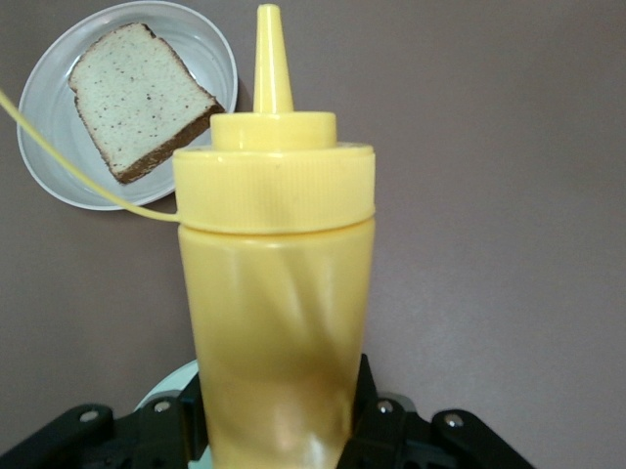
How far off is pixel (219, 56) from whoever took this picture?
323mm

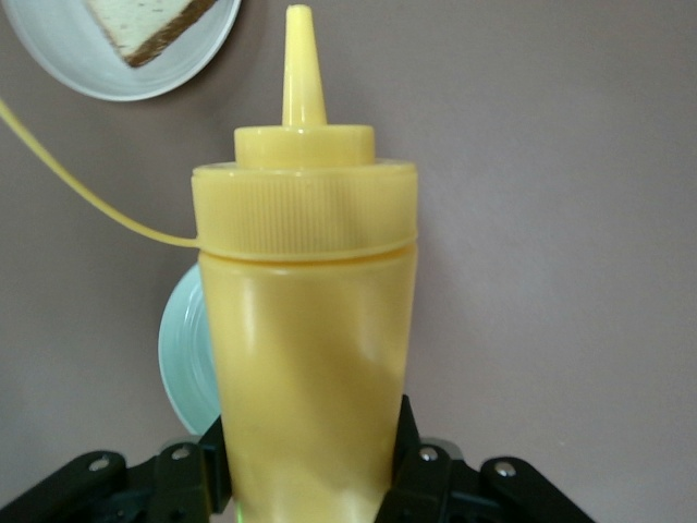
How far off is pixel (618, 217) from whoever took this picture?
307mm

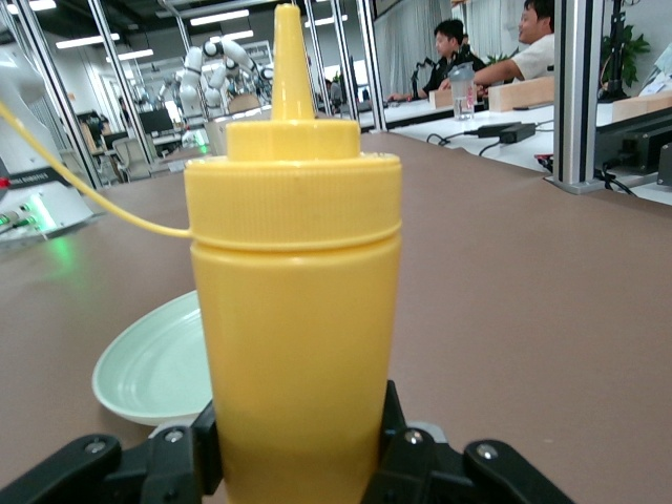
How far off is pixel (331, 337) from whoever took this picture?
99mm

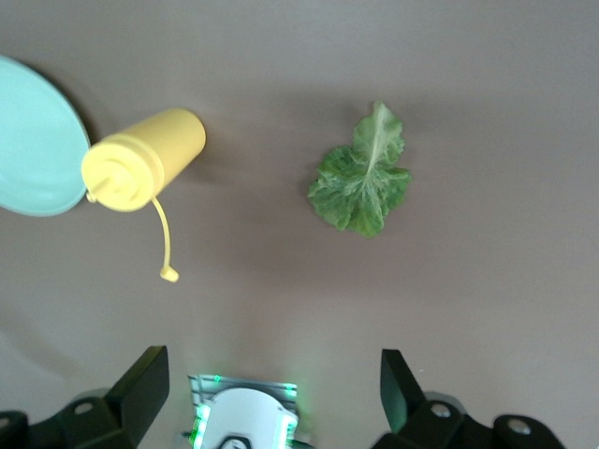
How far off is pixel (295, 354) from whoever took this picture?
623mm

